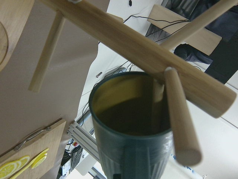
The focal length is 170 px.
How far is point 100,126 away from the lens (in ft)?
0.41

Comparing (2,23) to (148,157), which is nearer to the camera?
(148,157)

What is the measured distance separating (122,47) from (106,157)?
9.1 cm

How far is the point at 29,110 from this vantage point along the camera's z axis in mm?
426

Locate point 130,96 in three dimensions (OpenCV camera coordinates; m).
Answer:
(0.012, 0.006, 0.180)

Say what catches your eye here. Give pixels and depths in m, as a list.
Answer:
- thicker peg (180, 119): 0.080 m
- cup (126, 123): 0.196 m
- post (130, 40): 0.140 m

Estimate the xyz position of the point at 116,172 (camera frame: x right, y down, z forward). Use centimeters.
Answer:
(-0.2, 6.7, 14.2)

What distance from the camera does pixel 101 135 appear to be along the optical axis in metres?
0.13

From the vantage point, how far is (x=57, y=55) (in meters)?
0.39

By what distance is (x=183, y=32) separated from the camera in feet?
0.47

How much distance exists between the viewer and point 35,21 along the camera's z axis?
294 mm

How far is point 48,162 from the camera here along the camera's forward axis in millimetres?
710

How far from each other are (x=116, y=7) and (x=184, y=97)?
0.65 metres

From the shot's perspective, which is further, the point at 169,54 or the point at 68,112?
the point at 68,112

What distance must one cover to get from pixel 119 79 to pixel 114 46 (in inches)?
1.41

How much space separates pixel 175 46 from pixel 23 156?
0.54 meters

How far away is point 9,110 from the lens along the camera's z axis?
0.37 meters

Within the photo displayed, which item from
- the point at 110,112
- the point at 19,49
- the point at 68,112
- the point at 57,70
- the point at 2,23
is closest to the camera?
the point at 110,112
